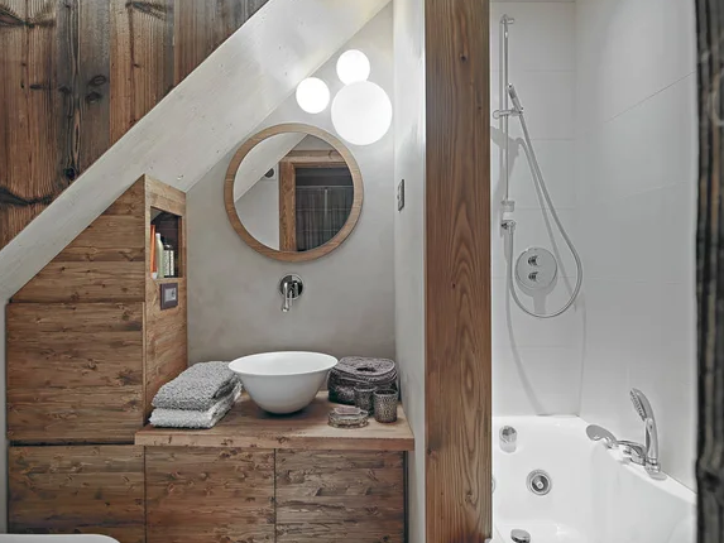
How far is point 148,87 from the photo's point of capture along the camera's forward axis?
1.45 meters

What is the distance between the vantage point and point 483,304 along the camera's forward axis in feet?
4.09

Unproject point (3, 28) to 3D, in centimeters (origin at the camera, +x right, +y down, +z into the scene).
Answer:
(-103, -70, 141)

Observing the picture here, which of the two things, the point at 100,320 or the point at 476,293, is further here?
the point at 100,320

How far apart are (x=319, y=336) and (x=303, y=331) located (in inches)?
3.1

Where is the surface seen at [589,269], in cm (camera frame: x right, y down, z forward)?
(100, -1, 216)

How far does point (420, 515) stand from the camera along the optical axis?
141 centimetres

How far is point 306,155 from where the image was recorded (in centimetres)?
238

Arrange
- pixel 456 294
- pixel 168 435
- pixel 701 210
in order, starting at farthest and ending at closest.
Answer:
pixel 168 435, pixel 456 294, pixel 701 210

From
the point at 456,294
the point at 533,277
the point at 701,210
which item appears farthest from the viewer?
the point at 533,277

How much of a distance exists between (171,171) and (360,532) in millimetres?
1575

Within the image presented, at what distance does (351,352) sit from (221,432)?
0.80 metres

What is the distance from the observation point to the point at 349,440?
5.67 feet

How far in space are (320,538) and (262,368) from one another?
70cm

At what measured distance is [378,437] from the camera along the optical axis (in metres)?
1.72

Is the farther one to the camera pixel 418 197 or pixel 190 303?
pixel 190 303

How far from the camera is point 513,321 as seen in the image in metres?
2.23

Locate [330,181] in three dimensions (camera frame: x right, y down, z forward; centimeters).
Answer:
(-15, -44, 238)

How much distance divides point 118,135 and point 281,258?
40.9 inches

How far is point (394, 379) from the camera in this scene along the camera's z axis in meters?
2.07

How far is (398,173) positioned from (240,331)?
107 centimetres

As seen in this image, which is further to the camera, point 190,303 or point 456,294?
point 190,303

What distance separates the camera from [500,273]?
2220 mm
